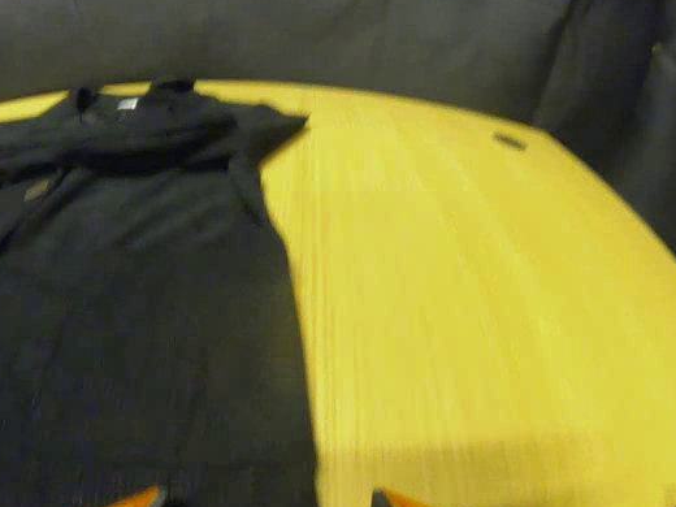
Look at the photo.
camera-to-table seen at [503, 352] distance (mm): 231
camera-to-spot at [276, 414] distance (mm): 168
Euclidean the table seen at [503, 352]–the spot at [198, 412] (mm): 172
lens-to-spot at [152, 204] distance (mm): 287
